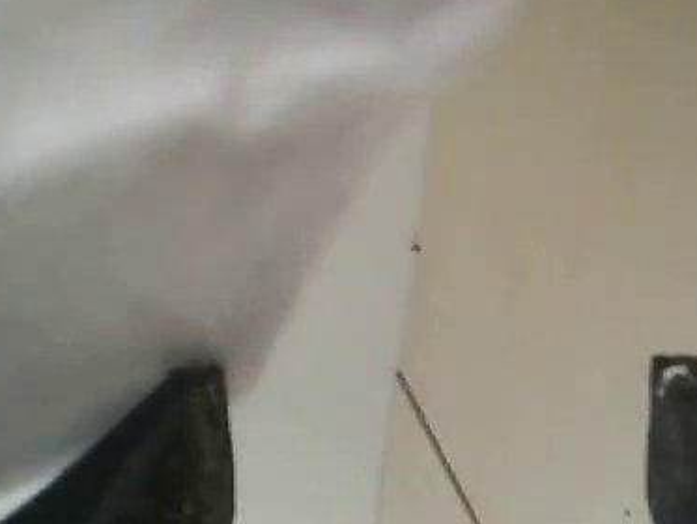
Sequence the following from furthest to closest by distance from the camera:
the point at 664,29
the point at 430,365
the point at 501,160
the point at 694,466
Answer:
the point at 430,365 → the point at 501,160 → the point at 664,29 → the point at 694,466

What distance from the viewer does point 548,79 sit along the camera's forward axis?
13.99 inches

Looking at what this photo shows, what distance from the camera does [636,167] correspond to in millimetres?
317

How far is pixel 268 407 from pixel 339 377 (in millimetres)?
50

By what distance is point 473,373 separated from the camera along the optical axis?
49.5cm

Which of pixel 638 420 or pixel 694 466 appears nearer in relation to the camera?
pixel 694 466

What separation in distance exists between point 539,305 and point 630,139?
0.376 feet

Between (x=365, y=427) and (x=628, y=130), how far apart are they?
411 millimetres

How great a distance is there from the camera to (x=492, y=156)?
417mm

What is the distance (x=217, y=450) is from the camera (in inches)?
4.55

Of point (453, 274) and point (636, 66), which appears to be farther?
point (453, 274)

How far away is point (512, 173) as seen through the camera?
0.402m

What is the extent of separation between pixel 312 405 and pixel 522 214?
10.96 inches

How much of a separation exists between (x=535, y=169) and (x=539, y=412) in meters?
0.122

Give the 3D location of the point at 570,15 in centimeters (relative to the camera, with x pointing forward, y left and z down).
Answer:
(33.0, -8.2, -9.1)

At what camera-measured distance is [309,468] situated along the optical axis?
0.689 meters

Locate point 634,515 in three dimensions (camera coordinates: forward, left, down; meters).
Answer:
(0.375, -0.116, 0.102)

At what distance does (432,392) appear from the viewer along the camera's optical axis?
1.846ft

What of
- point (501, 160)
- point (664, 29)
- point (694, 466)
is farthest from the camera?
point (501, 160)

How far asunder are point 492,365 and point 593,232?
13.8 cm

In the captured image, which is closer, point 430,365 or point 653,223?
point 653,223

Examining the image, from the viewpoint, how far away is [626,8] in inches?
11.73

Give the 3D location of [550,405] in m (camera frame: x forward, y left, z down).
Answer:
(0.421, -0.092, 0.065)
